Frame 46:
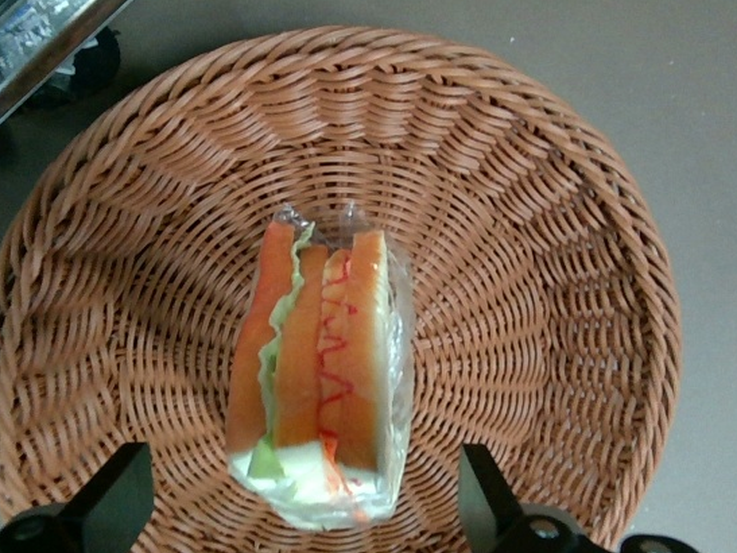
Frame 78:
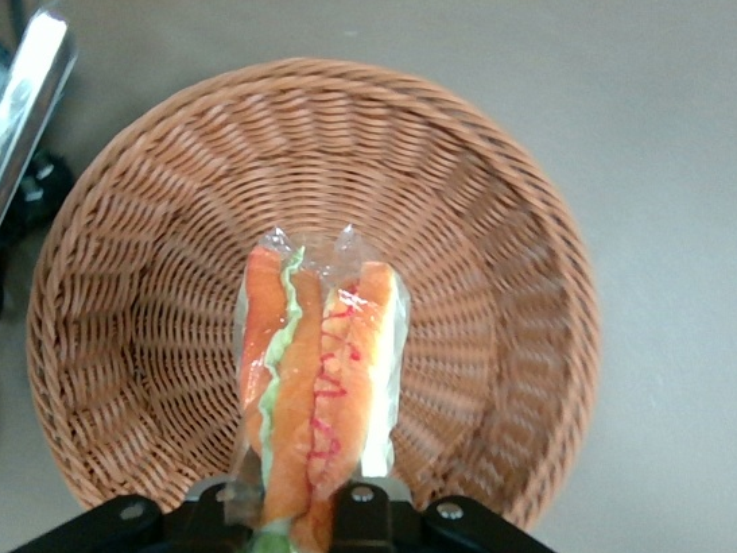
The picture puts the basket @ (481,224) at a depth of 29.6 centimeters.
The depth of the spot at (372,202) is 29.7 centimeters.
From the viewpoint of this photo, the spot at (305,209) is 29.6 centimeters away.
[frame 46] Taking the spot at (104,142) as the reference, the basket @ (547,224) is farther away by 6.3 centimeters.
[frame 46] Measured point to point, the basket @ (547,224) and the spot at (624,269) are 3.8 centimeters apart.
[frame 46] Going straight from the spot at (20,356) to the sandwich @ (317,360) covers 12.3 centimeters.
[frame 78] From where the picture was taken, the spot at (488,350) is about 30.8 centimeters away.
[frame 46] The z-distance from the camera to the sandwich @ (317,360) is 15.6 centimeters.
